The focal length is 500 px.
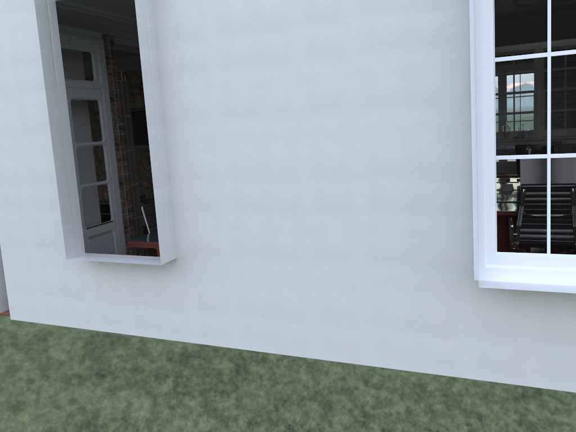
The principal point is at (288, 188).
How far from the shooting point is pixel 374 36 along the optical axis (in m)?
3.10

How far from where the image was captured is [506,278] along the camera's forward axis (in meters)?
2.88

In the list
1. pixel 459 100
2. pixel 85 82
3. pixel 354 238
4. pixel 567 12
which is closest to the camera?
pixel 459 100

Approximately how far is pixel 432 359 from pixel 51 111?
11.2 ft

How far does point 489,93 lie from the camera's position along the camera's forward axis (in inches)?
110

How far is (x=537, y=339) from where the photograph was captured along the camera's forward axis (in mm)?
2993

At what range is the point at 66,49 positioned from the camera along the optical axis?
5439 millimetres

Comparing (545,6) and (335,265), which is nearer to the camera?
(335,265)

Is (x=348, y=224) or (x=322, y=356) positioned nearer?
(x=348, y=224)

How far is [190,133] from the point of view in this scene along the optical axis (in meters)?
3.72

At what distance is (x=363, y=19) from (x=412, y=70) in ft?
1.47

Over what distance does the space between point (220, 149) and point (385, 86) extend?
1.27 metres

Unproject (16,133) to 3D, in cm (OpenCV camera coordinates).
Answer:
(-240, -49, 440)

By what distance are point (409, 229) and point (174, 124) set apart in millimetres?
1887

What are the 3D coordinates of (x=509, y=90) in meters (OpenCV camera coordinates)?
(3.61, -1.59, 8.13)

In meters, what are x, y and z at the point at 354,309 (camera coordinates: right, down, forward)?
(0.46, 0.83, 3.42)

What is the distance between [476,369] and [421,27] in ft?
7.09

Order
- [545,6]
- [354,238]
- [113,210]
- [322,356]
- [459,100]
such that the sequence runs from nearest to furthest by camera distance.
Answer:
[459,100]
[354,238]
[322,356]
[113,210]
[545,6]

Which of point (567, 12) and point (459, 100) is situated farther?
point (567, 12)

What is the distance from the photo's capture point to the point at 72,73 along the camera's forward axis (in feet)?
18.1

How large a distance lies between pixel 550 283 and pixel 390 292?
959mm

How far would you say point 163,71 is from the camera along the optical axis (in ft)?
12.2

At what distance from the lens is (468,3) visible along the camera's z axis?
2.88m
